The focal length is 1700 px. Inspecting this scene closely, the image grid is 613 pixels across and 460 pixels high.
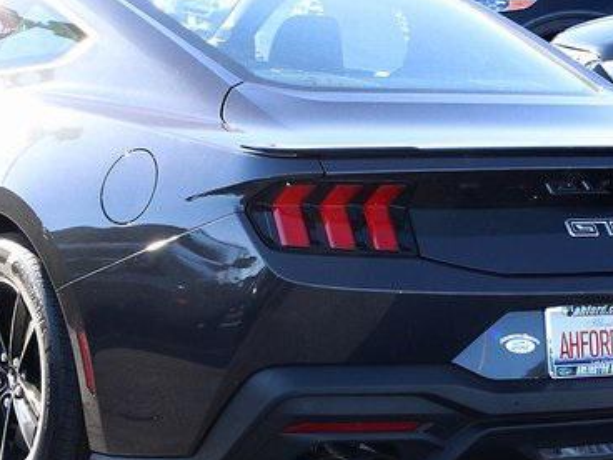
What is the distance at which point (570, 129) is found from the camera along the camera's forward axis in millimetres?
4016

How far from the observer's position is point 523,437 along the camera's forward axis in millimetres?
3694

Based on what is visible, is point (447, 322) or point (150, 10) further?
point (150, 10)

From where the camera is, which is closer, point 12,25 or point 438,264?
point 438,264

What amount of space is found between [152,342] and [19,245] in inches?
23.5

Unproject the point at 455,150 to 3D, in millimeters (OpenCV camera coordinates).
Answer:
(320, -170, 3647)

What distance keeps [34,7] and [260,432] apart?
159cm

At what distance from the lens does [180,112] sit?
3.94 m

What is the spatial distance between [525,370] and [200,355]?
697 mm

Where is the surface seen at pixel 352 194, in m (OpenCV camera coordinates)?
(0.10, -0.08, 3.59)

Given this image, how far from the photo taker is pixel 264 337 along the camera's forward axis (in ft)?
11.6

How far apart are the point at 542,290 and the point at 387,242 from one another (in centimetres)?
36

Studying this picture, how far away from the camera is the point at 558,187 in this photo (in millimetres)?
3747

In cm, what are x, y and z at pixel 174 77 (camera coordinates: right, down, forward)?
(-31, -36, 406)

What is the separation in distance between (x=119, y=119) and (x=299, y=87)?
0.44 metres

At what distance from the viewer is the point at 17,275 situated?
13.4 feet

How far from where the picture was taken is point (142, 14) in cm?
432

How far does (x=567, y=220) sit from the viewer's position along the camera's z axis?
3.75 m

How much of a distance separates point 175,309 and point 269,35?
103 centimetres

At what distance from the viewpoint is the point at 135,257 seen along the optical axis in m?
3.73

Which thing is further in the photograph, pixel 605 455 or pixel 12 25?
pixel 12 25
